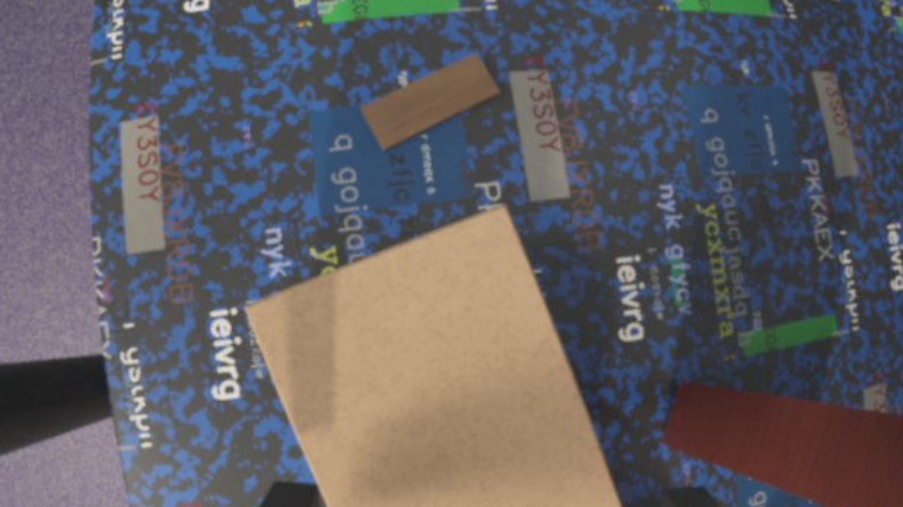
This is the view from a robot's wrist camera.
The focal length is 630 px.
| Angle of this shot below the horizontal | 80 deg |
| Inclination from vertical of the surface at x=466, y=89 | 90 deg |
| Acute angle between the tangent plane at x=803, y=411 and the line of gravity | 0 deg |
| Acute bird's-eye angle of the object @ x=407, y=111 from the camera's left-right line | 29 deg |
